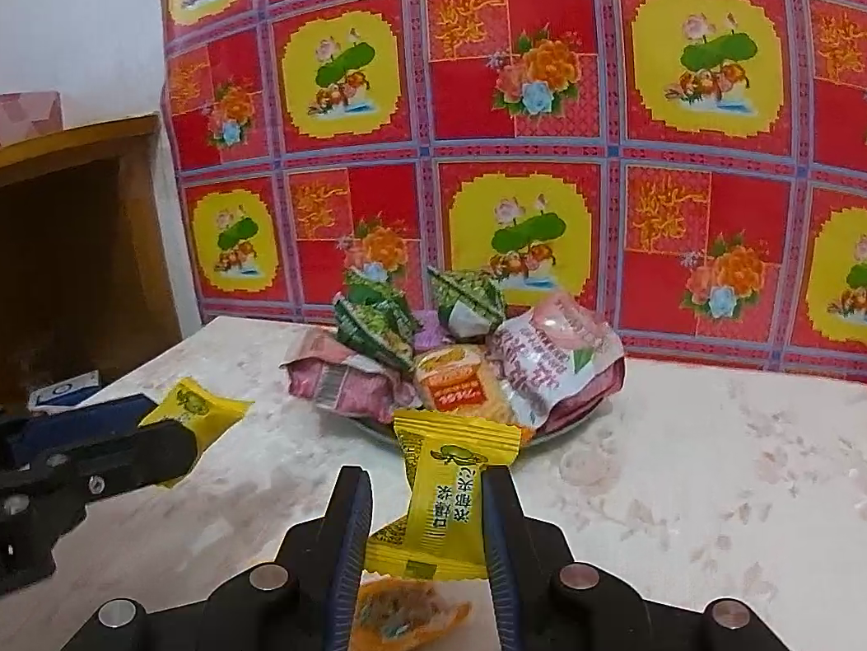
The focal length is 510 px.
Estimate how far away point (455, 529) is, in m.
0.123
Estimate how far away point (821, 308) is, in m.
0.311
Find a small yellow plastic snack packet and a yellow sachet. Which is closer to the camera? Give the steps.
Small yellow plastic snack packet: at (204, 412), depth ≈ 16.0 cm
Yellow sachet: at (447, 449), depth ≈ 12.7 cm
Comparison: 12.7 < 16.0
Closer to the camera: yellow sachet
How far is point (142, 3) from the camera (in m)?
0.411
